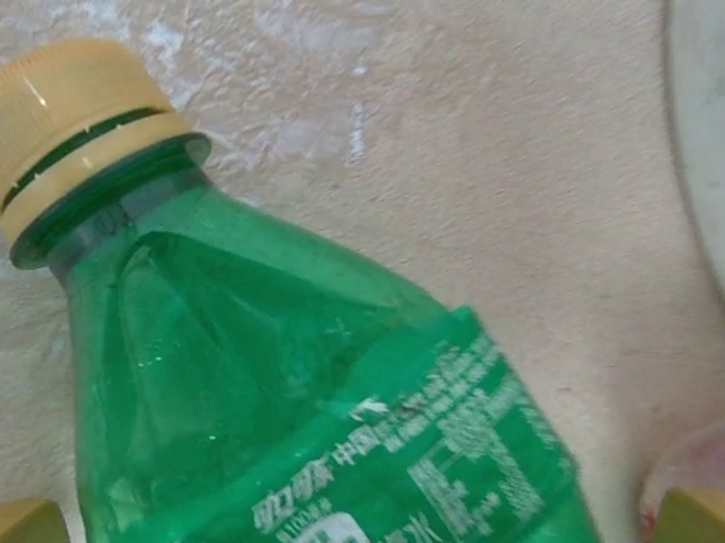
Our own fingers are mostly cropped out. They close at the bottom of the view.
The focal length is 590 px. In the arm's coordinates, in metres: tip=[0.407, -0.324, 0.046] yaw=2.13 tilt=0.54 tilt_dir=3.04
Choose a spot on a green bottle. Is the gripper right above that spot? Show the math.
Green bottle: pixel (326, 460)
Spot straight below the gripper: (355, 519)
Gap right in the image ≈ -0.009 m
Gap up in the image ≈ 0.015 m
Image right, in the arm's axes = (cos(yaw), sin(yaw)) = (cos(2.13), sin(2.13)) = (-0.531, 0.848)
Image up, in the arm's axes = (-sin(yaw), cos(yaw)) = (-0.848, -0.531)
Move = gap right × image right + gap up × image up = -0.009 × (-0.531, 0.848) + 0.015 × (-0.848, -0.531) = (-0.008, -0.016) m
Target = tip + move = (0.407, -0.324) + (-0.008, -0.016) = (0.399, -0.340) m
Distance to move = √((-0.008)² + (-0.016)²) = 0.018 m
Lined up (within 0.02 m)? 0.018 < 0.02, so yes
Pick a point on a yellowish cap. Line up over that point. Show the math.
Yellowish cap: pixel (69, 126)
Spot straight below the gripper: (355, 519)
Gap right in the image ≈ -0.040 m
Gap up in the image ≈ 0.057 m
Image right, in the arm's axes = (cos(yaw), sin(yaw)) = (cos(2.13), sin(2.13)) = (-0.531, 0.848)
Image up, in the arm's axes = (-sin(yaw), cos(yaw)) = (-0.848, -0.531)
Move = gap right × image right + gap up × image up = -0.040 × (-0.531, 0.848) + 0.057 × (-0.848, -0.531) = (-0.027, -0.064) m
Target = tip + move = (0.407, -0.324) + (-0.027, -0.064) = (0.380, -0.388) m
Distance to move = √((-0.027)² + (-0.064)²) = 0.069 m
Lined up before moving (within 0.02 m)? 0.069 ≥ 0.02, so no
